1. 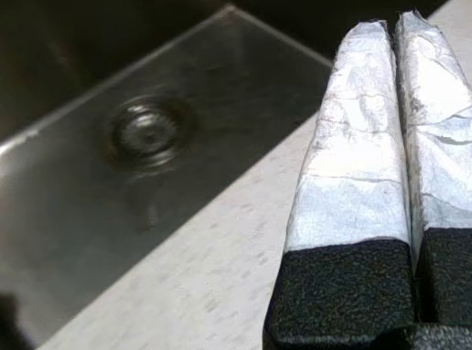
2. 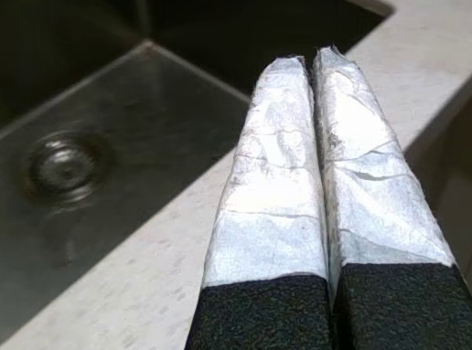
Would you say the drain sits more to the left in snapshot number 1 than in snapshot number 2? no
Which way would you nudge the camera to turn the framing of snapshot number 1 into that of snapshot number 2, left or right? right
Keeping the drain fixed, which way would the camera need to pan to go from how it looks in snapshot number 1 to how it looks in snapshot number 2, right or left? right
